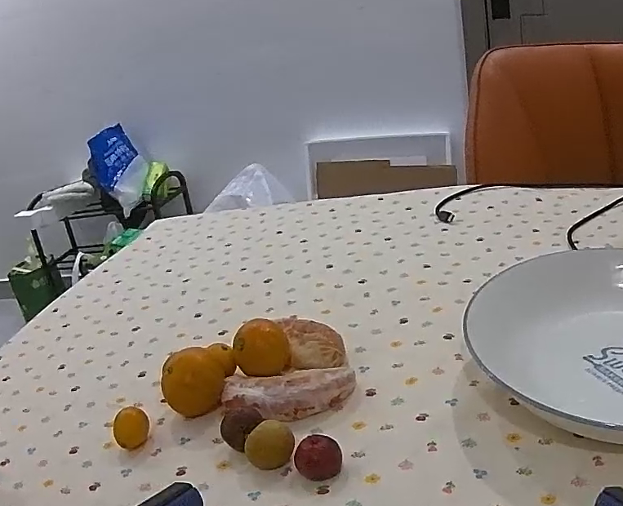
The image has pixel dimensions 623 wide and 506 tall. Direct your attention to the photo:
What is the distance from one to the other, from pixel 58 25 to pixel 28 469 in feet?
7.108

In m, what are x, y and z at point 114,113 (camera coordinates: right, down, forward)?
(-0.740, -0.533, 2.171)

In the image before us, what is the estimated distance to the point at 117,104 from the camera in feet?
7.074

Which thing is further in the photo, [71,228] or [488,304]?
[71,228]

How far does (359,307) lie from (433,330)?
7.6cm

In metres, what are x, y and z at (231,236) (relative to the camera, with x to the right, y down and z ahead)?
(-0.091, -0.020, 0.690)

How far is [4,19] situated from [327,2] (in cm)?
136.0

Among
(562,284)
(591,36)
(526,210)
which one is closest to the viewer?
(562,284)

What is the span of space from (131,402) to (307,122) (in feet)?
5.451

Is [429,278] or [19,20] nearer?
[429,278]

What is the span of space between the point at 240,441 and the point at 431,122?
1.672 metres

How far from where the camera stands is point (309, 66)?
1.908 m

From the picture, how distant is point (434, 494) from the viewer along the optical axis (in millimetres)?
280

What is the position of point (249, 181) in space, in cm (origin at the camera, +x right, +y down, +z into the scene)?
(-19.6, -22.6, 190.8)

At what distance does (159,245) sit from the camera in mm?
713

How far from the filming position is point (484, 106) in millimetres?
743

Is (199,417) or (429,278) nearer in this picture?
(199,417)

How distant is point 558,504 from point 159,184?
193.1cm

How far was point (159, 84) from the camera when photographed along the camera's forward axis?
6.820 feet

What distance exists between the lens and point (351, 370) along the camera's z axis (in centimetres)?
37.7

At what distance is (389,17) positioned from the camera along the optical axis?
5.818 feet

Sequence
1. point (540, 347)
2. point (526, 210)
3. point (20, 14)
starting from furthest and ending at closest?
point (20, 14) → point (526, 210) → point (540, 347)

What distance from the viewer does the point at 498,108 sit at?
744 mm
